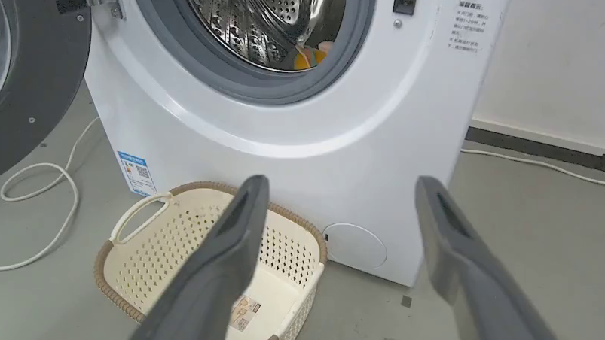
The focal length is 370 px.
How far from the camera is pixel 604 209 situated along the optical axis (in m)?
0.788

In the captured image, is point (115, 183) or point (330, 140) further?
point (115, 183)

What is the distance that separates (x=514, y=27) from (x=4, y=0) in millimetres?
893

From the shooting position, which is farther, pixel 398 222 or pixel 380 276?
pixel 380 276

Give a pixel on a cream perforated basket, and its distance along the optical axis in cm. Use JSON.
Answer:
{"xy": [114, 273], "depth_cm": 55.2}

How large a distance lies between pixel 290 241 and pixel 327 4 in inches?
20.43

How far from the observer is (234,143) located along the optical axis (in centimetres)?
59.4

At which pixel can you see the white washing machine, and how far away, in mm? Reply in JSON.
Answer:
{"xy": [334, 124], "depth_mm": 501}

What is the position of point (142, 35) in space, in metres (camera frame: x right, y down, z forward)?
(-0.235, -0.198, 0.556)

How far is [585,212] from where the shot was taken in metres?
0.783

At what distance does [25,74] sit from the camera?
48.3cm

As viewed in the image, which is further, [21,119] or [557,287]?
[557,287]

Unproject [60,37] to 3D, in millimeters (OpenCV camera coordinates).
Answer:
(-316, -174, 497)

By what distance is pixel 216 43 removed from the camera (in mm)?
604

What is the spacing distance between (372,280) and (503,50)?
0.608m

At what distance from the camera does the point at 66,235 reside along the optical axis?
0.764 metres

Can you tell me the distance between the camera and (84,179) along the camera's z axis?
89.8 cm

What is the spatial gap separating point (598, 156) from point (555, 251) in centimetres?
33.6

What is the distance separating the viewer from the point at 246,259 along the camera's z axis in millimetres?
87
